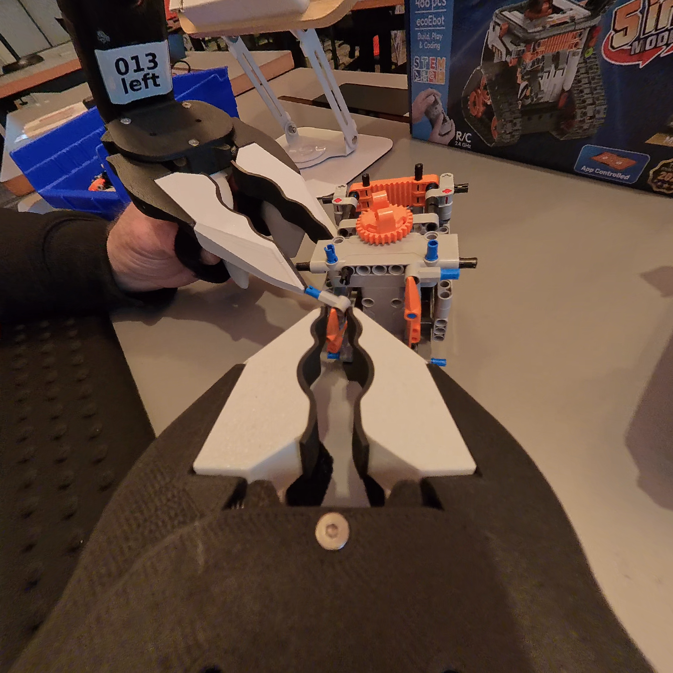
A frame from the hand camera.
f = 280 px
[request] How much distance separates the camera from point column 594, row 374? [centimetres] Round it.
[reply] 18
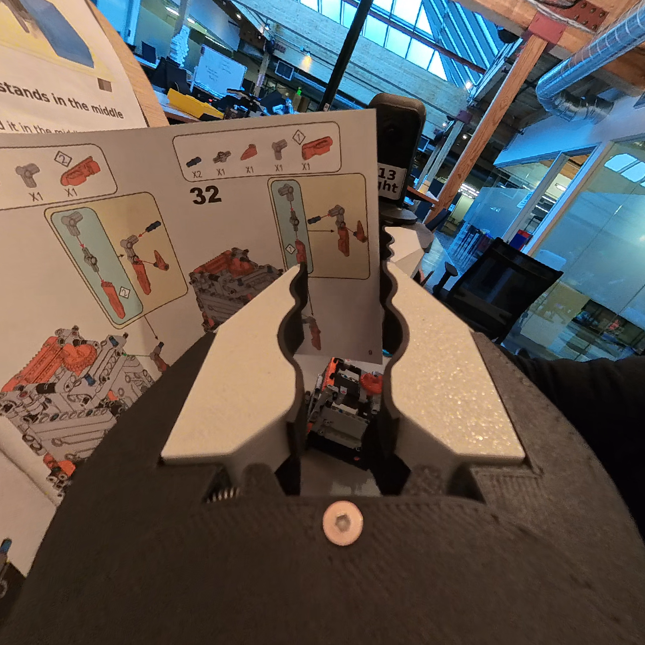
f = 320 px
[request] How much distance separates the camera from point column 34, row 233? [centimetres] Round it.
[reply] 11
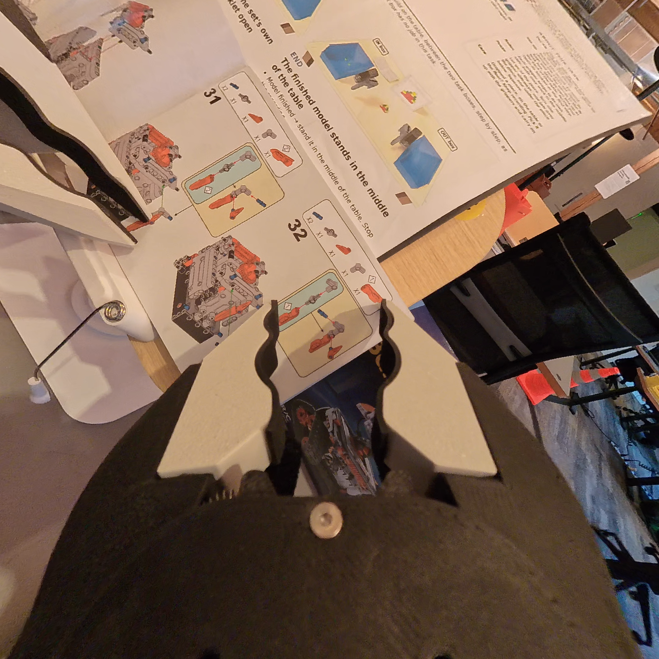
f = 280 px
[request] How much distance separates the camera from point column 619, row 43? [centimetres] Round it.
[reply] 393
